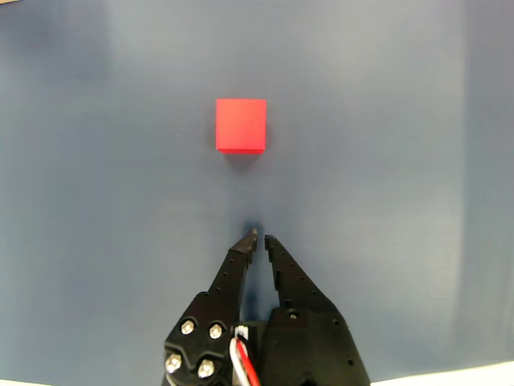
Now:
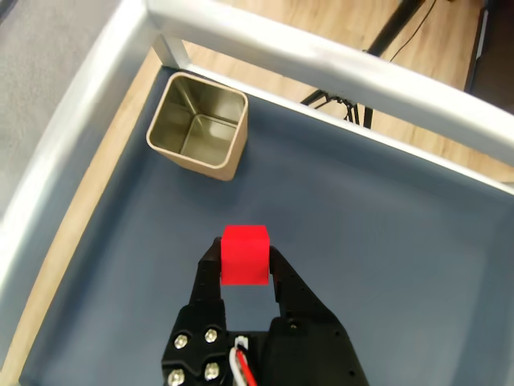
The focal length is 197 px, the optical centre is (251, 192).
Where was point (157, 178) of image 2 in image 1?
out of view
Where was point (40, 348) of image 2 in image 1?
out of view
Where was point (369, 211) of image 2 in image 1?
out of view
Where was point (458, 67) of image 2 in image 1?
out of view
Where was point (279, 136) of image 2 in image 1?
out of view
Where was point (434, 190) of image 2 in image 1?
out of view
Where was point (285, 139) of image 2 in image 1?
out of view
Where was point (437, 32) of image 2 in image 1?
out of view
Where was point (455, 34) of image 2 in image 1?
out of view
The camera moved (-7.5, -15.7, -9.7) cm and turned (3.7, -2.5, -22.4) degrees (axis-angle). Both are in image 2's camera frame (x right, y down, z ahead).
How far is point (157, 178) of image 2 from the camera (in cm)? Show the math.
Match in image 1: out of view, so can't triangulate
Depth by eye: about 24.5 cm
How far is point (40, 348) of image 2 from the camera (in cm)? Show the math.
Match in image 1: out of view, so can't triangulate
Depth by eye: about 23.0 cm
